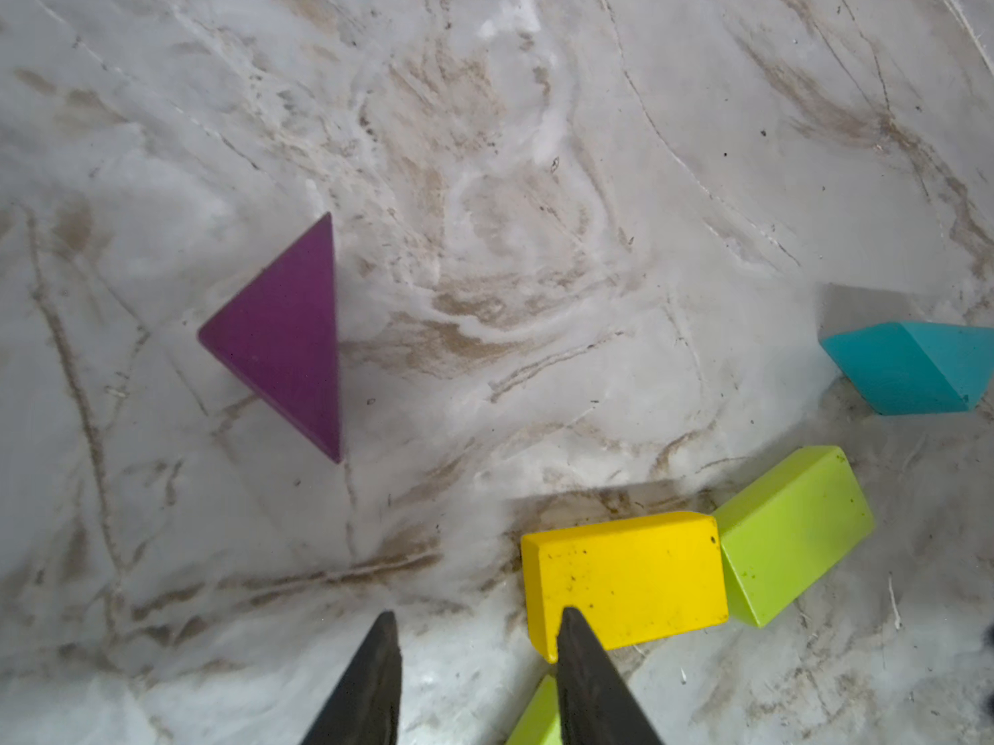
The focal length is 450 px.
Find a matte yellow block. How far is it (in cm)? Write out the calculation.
Position in the image: (635, 569)
Opposite edges: (526, 600), (722, 569)
Size in the image = √((722 - 526)² + (600 - 569)²) = 198 px
Real size ≈ 6.2 cm
Depth = focal length × real size / size in the image = 450 × 6.2 / 198 = 14.1 cm
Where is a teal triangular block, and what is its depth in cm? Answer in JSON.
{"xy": [921, 368], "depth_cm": 15.8}
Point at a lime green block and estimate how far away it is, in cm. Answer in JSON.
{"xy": [800, 516], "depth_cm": 14.9}
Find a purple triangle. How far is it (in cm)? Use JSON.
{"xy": [273, 332], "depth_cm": 10.2}
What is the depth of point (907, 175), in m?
0.207
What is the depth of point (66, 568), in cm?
11.1
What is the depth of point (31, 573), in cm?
10.9
